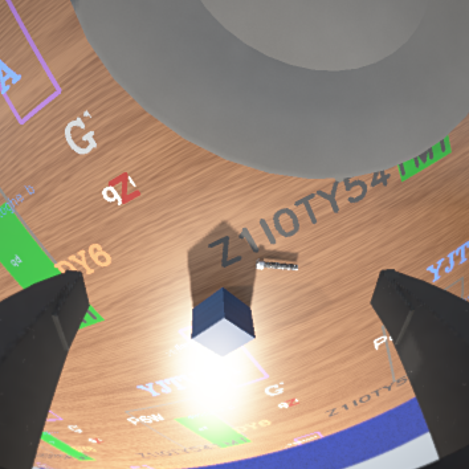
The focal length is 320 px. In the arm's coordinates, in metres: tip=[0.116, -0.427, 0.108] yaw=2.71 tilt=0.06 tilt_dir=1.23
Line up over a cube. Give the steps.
Cube: at (221, 323)
Going straight down, the gripper lands at: (225, 209)
Offset right in the image ≈ -0.002 m
Offset up in the image ≈ -0.059 m
Image right, in the arm's axes = (cos(yaw), sin(yaw)) = (cos(2.71), sin(2.71)) = (-0.908, 0.418)
Image up, in the arm's axes = (-sin(yaw), cos(yaw)) = (-0.418, -0.908)
Move = offset right × image right + offset up × image up = -0.002 × (-0.908, 0.418) + (-0.059) × (-0.418, -0.908) = (0.026, 0.053) m
Goal = tip + move = (0.116, -0.427) + (0.026, 0.053) = (0.142, -0.374) m
Length of the move = √(0.026² + 0.053²) = 0.059 m
Lined up before moving (within 0.02 m)? 0.059 ≥ 0.02, so no
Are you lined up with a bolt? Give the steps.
Bolt: at (274, 265)
Going straight down, the gripper lands at: (225, 209)
Offset right in the image ≈ 0.029 m
Offset up in the image ≈ -0.035 m
Image right, in the arm's axes = (cos(yaw), sin(yaw)) = (cos(2.71), sin(2.71)) = (-0.908, 0.418)
Image up, in the arm's axes = (-sin(yaw), cos(yaw)) = (-0.418, -0.908)
Move = offset right × image right + offset up × image up = 0.029 × (-0.908, 0.418) + (-0.035) × (-0.418, -0.908) = (-0.012, 0.044) m
Goal = tip + move = (0.116, -0.427) + (-0.012, 0.044) = (0.104, -0.383) m
Length of the move = √((-0.012)² + 0.044²) = 0.046 m
Lined up (within 0.02 m)? 0.046 ≥ 0.02, so no
